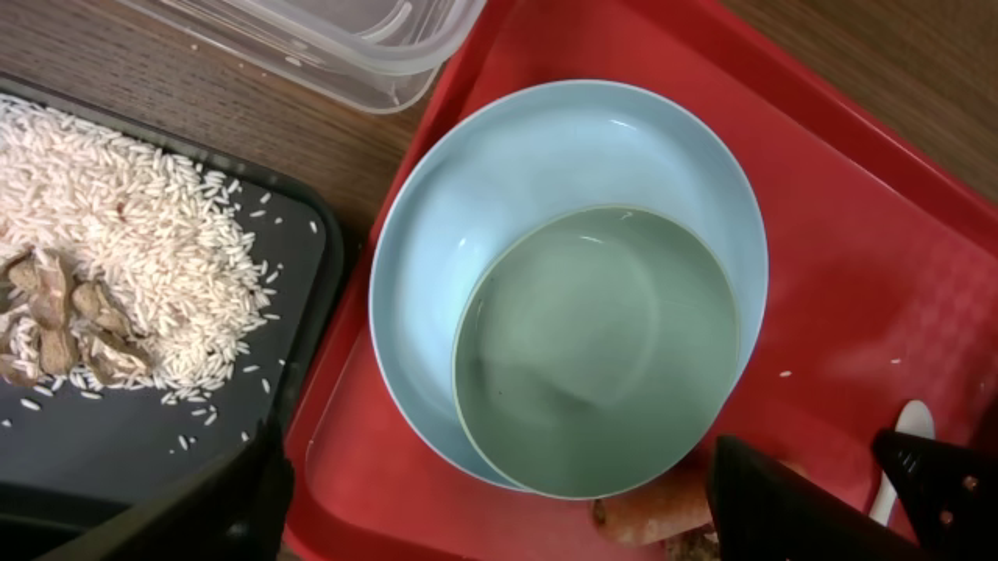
[request] For alignment with the black tray at pixel 88,462, how should the TCP move across and up or down in its own frame? Reply in plain English.
[reply] That's 17.1 centimetres to the left and 8.7 centimetres down.
[request] What advance is still needed to bring the fingertips level with the black tray at pixel 88,462? Reply in plain English.
[reply] Roughly 8.3 centimetres ahead of the tips.
